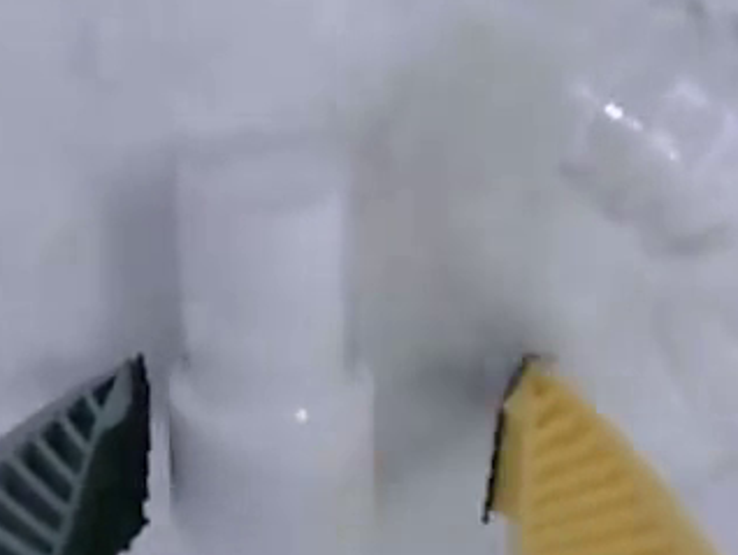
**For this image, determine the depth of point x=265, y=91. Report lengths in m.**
Somewhere near 0.111m.

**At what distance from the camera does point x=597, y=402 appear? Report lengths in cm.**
It's 13.8cm away.

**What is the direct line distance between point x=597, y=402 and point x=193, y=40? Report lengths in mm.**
I get 69mm.

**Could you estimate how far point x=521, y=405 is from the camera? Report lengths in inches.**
4.7in, roughly.

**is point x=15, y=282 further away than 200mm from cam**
no

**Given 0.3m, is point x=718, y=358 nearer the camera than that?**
yes

